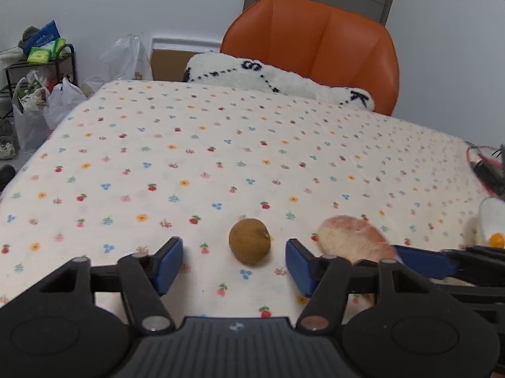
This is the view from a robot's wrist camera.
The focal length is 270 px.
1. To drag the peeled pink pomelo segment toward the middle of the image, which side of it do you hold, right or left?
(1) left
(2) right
(1) left
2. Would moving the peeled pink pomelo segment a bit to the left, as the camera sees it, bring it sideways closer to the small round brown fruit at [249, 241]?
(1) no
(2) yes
(2) yes
